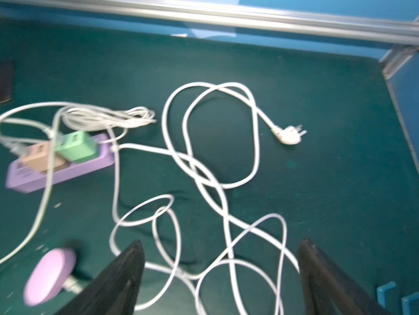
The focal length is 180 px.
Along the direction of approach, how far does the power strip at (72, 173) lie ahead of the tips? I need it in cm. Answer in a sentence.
Along the gripper's pointing direction, the power strip at (72, 173) lies ahead of the fingertips by 20.3 cm.
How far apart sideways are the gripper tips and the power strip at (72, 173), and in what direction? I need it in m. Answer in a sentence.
I need to move sideways to line up with the power strip at (72, 173), and the move is 0.261 m left.
